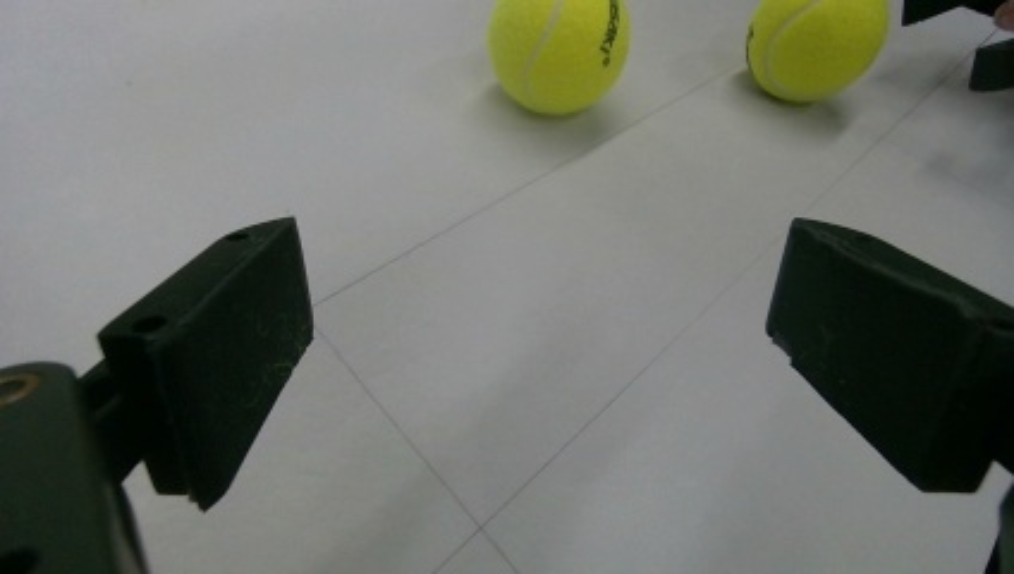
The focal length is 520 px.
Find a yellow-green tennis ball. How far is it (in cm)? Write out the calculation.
Position in the image: (558, 39)
Opposite edges: (491, 57), (625, 57)
Span in the image = 625 - 491 = 134 px
True span ≈ 6.1 cm
Depth = focal length · true span / span in the image = 520 · 6.1 / 134 = 23.7 cm
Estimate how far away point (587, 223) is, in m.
0.221
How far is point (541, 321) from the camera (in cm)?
18.8
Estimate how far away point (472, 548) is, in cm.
14.0
